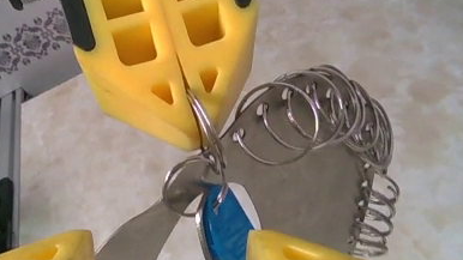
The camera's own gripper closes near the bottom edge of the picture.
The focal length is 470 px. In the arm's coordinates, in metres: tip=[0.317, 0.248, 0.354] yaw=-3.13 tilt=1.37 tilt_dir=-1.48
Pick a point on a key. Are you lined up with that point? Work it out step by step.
Key: pixel (224, 230)
Where the gripper would land if it went straight down: below the picture
Error right in the picture ≈ 0.002 m
Error up in the picture ≈ 0.025 m
Picture right, in the arm's axes = (cos(yaw), sin(yaw)) = (cos(-3.13), sin(-3.13)) = (-1.000, -0.012)
Picture up, in the arm's axes = (-sin(yaw), cos(yaw)) = (0.012, -1.000)
Move = error right × picture right + error up × picture up = 0.002 × (-1.000, -0.012) + 0.025 × (0.012, -1.000) = (-0.002, -0.025) m
Goal = tip + move = (0.317, 0.248) + (-0.002, -0.025) = (0.315, 0.223) m
Distance to move = √((-0.002)² + (-0.025)²) = 0.025 m
Lined up (within 0.02 m)? 0.025 ≥ 0.02, so no
